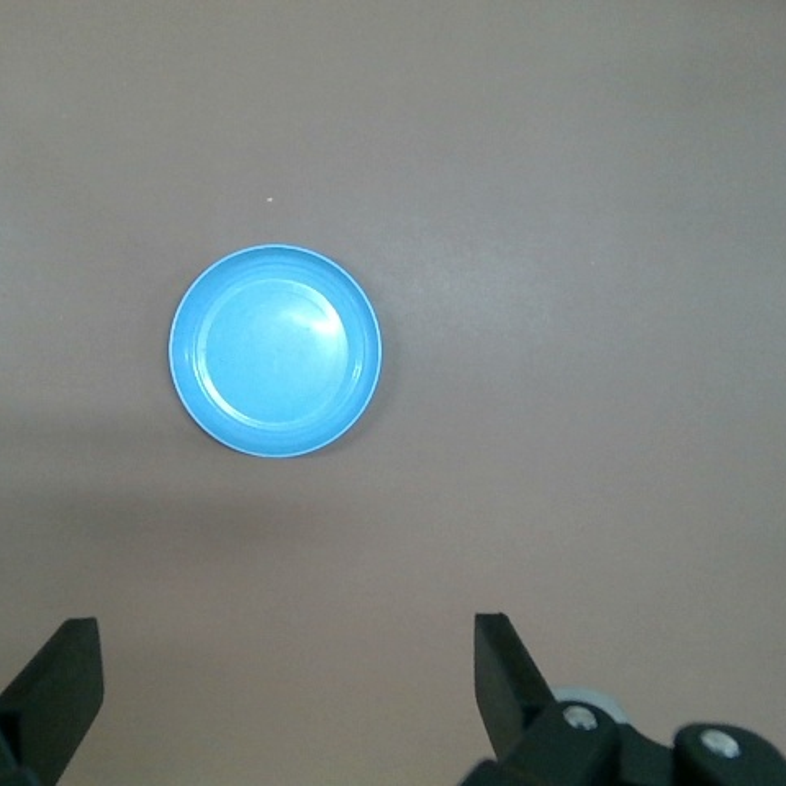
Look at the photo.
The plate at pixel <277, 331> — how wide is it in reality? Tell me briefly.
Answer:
19.7 centimeters or so.
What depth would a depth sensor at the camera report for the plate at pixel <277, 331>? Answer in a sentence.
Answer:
It's 60.0 centimeters away.
